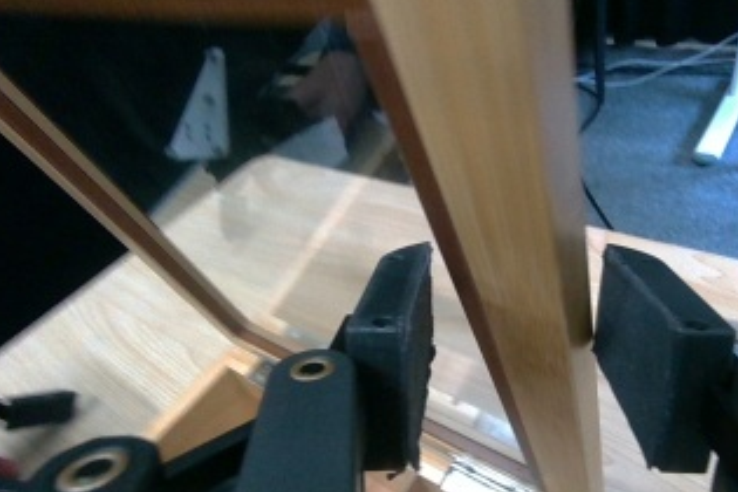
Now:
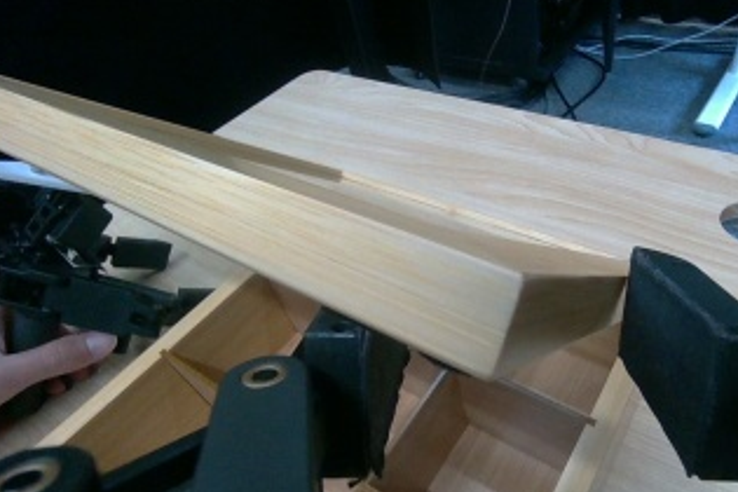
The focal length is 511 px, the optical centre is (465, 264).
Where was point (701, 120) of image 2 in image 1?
[701, 149]
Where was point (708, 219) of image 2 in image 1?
hidden
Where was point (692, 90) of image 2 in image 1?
[691, 115]
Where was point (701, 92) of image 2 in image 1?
[700, 117]
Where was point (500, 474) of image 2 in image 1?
out of view
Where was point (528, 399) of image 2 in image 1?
out of view
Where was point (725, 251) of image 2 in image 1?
hidden
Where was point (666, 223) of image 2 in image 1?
hidden
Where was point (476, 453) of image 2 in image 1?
out of view
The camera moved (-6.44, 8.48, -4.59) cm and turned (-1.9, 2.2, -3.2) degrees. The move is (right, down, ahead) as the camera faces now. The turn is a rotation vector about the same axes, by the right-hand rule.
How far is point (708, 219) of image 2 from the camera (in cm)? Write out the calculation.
Match in image 1: hidden, so can't triangulate
Depth ~ 39.2 cm
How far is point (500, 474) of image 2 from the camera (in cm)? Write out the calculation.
Match in image 1: out of view, so can't triangulate
Depth ~ 27.0 cm
